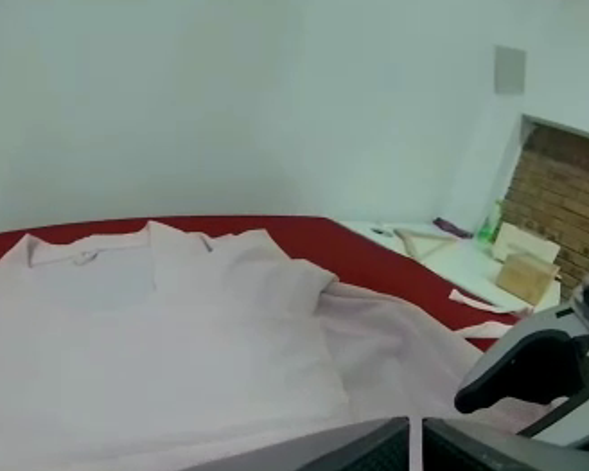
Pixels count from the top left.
<question>I'm wondering how far the spot at pixel 187,229 is from the spot at pixel 413,108. (in millimetres)</question>
<answer>741 millimetres</answer>
<question>The spot at pixel 214,205 to the spot at pixel 246,371, how far in millimetres?</question>
<answer>458 millimetres</answer>
<question>What's the range from the camera to the spot at pixel 413,108 in millimetres?</question>
<answer>810 millimetres</answer>
